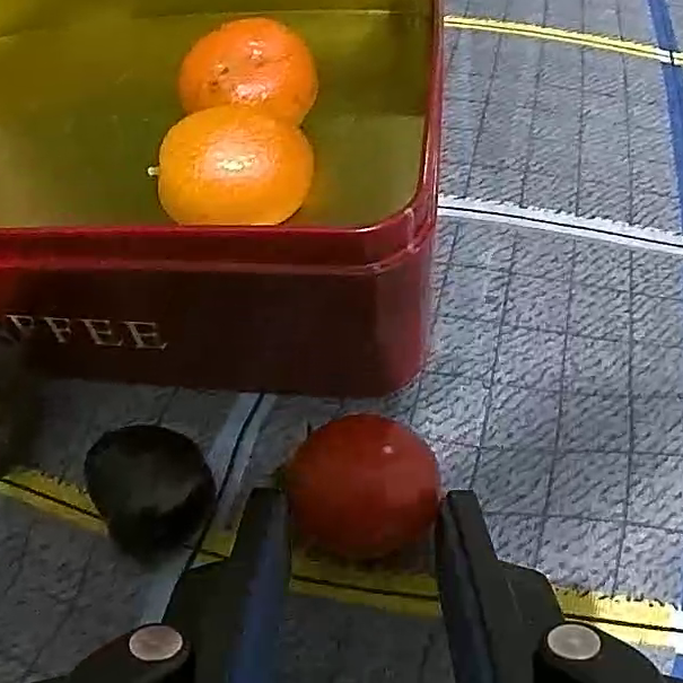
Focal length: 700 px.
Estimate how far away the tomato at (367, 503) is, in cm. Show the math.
Physical span: about 2.7 cm
Edge pixels: (343, 416), (383, 562)
Span in pixels = sqrt((383 - 343)^2 + (562 - 416)^2) = 151 px
Depth = focal length * physical span / span in pixels = 700 * 2.7 / 151 = 12.5 cm
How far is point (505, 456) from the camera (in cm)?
14.5
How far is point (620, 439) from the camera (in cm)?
14.5
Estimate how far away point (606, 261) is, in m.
0.178
